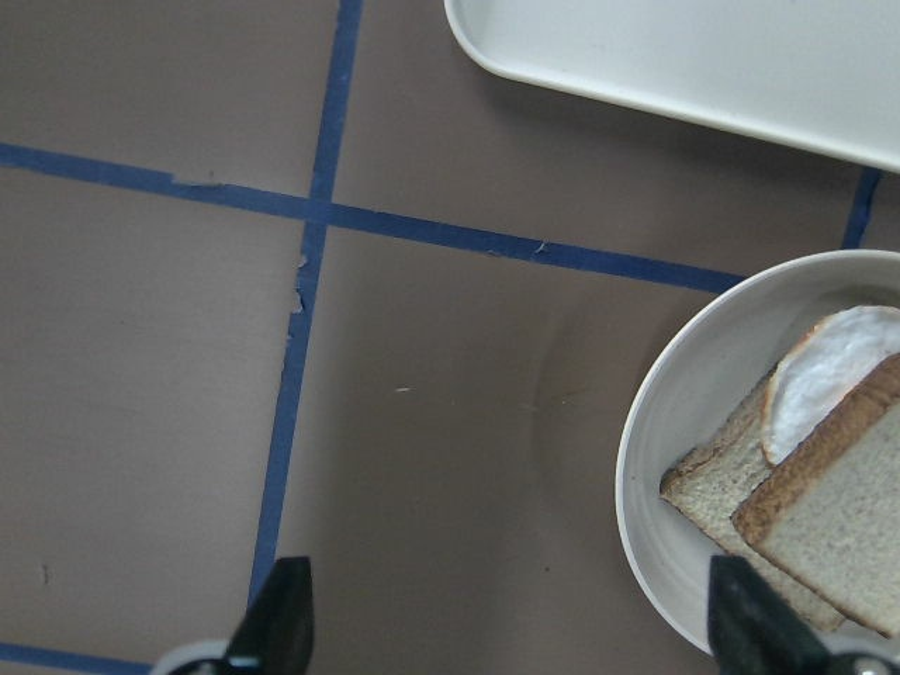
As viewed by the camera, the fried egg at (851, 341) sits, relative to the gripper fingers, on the right.
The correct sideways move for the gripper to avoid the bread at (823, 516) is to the left.
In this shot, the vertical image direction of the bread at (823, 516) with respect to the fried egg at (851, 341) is down.
